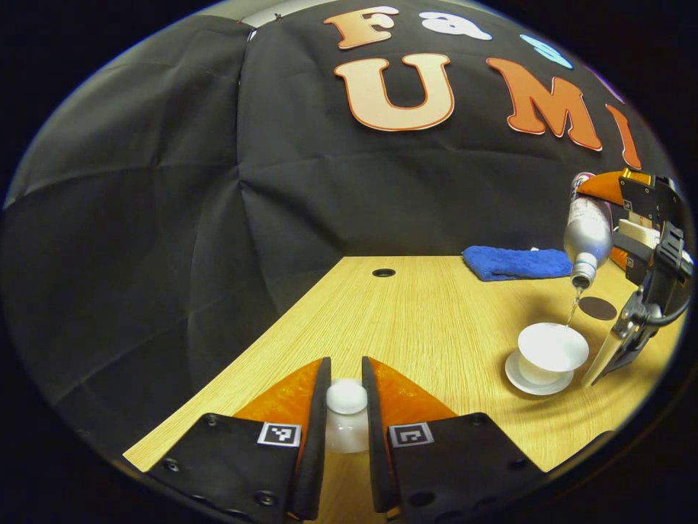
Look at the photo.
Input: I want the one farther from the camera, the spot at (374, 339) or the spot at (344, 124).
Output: the spot at (344, 124)
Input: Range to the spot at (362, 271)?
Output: 60.5 centimetres
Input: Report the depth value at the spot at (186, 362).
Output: 39.6 centimetres
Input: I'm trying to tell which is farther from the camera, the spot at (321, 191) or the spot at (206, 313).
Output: the spot at (321, 191)
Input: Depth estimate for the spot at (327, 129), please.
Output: 54.1 centimetres
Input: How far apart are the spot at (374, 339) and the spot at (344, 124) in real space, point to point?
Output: 59.4 centimetres
